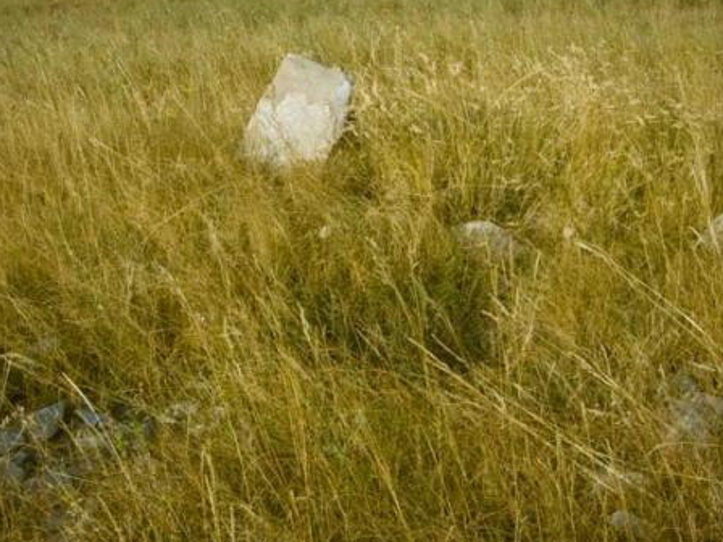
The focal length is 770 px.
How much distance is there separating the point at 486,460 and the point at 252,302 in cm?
117

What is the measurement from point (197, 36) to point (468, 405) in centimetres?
650

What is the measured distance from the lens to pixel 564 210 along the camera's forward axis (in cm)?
320

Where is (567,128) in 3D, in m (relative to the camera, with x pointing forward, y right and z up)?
(3.74, 1.00, 0.69)

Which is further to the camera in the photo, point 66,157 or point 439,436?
point 66,157

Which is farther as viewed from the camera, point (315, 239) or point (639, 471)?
point (315, 239)

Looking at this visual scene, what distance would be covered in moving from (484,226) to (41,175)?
7.62ft

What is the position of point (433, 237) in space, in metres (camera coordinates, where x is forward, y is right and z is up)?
(2.97, 0.28, 0.13)

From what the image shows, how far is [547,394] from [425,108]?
2.34 meters

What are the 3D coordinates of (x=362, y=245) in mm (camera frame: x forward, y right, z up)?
(2934, 3, 96)

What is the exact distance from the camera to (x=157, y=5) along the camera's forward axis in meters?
12.9

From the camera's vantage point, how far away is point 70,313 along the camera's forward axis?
103 inches

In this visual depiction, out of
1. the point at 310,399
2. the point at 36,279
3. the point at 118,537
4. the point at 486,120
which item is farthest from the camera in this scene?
the point at 486,120

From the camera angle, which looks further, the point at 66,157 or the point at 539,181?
the point at 66,157

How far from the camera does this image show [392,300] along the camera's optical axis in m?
2.68

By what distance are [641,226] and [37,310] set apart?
7.36 ft

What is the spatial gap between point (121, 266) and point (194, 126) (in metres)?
1.88

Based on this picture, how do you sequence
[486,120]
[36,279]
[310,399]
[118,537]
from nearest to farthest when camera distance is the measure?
[118,537]
[310,399]
[36,279]
[486,120]

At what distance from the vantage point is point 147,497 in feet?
5.81

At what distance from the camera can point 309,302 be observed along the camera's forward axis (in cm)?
269

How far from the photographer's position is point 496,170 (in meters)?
3.60

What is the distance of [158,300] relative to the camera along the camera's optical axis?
2.70 m

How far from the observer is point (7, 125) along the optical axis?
4.67 metres
